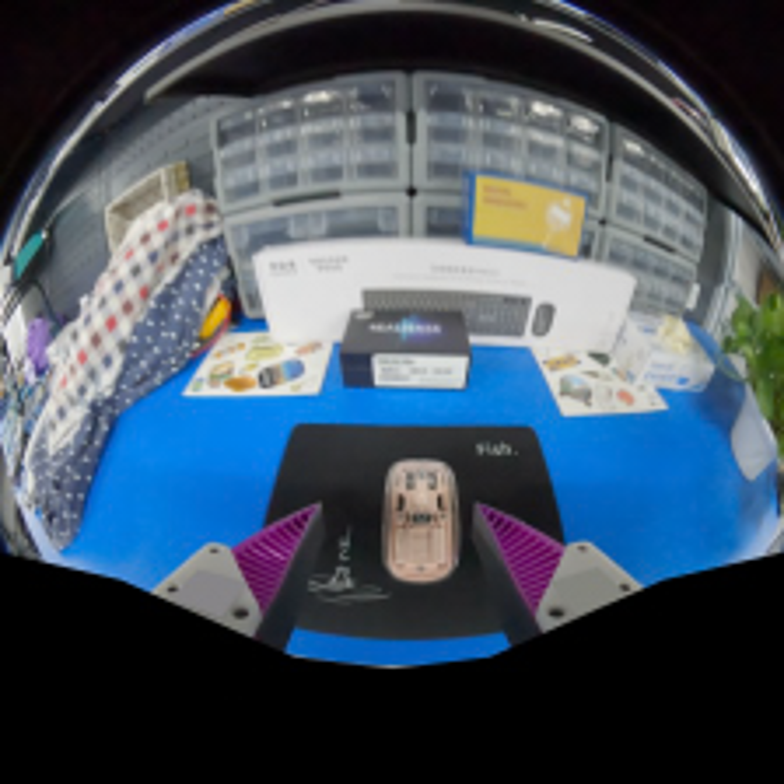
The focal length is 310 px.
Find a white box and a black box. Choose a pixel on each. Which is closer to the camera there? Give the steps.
White box: pixel (505, 299), depth ≈ 37.1 cm
Black box: pixel (404, 348), depth ≈ 33.5 cm
Compare the depths: 33.5 < 37.1
Answer: black box
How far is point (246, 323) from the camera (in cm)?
49.2
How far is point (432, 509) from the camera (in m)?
0.230
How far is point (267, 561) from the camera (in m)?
0.094
